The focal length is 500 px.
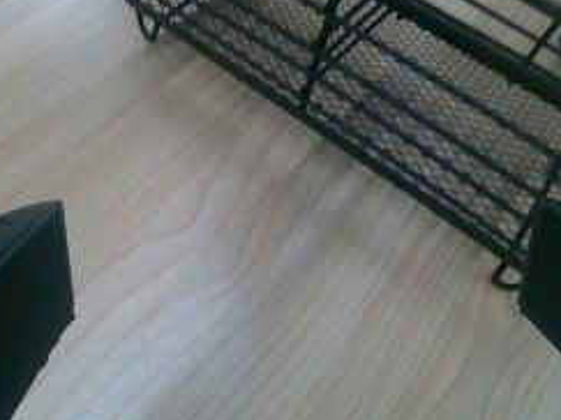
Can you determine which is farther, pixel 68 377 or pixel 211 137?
pixel 211 137

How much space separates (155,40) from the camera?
0.24 meters

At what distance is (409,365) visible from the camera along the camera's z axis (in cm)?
18.4

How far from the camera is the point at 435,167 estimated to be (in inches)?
8.82

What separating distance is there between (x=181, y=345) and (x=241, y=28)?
13.8 centimetres

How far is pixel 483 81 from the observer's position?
25.4cm

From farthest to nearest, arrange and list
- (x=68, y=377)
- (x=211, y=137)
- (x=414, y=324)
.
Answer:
1. (x=211, y=137)
2. (x=414, y=324)
3. (x=68, y=377)

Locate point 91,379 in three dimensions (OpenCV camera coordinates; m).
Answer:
(-0.064, 0.057, 0.167)

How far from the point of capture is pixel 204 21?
25.0 cm

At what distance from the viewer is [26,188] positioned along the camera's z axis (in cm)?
19.5

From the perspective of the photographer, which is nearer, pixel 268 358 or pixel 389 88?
pixel 268 358

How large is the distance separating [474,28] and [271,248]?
15.9cm

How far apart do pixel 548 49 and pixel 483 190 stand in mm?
117

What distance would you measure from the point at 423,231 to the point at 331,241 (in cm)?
3.9

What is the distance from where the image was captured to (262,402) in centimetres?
17.1

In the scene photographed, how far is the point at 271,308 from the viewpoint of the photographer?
0.612ft

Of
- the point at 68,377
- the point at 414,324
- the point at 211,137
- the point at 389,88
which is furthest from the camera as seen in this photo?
the point at 389,88

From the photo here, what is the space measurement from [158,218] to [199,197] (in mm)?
19

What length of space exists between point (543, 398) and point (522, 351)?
16 millimetres

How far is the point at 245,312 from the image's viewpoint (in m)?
0.18

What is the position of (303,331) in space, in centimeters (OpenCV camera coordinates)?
(0.8, 4.4, 18.4)

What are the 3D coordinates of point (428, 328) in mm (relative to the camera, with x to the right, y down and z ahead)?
(54, 44, 191)
